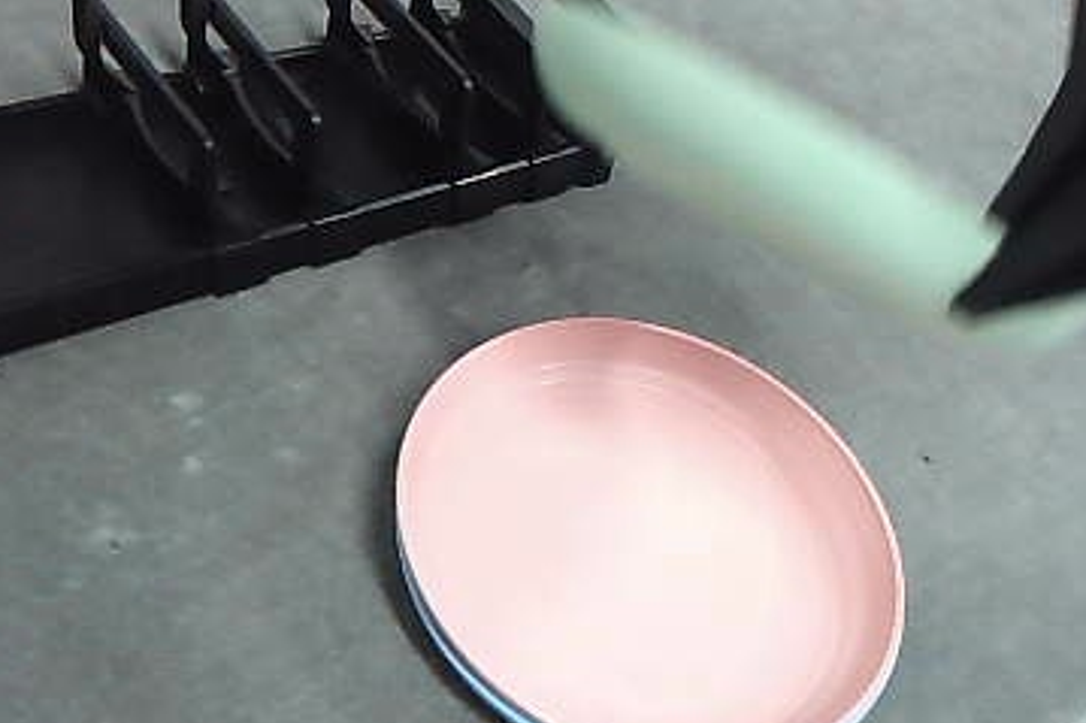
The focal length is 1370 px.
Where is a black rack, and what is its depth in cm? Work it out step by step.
Location: (43, 222)
Endpoints: (70, 6), (162, 307)
Size in pixels = √((162 − 70)² + (307 − 6)²) = 315 px
Physical size ≈ 13.4 cm
Distance from the camera = focal length × physical size ÷ size in pixels = 1370 × 13.4 ÷ 315 = 58.3 cm
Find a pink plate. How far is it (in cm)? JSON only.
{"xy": [645, 539], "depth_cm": 54.3}
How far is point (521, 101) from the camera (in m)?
0.65
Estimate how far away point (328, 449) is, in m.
0.54
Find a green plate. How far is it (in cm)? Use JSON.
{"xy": [766, 161], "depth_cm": 45.4}
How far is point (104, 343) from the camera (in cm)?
53.6
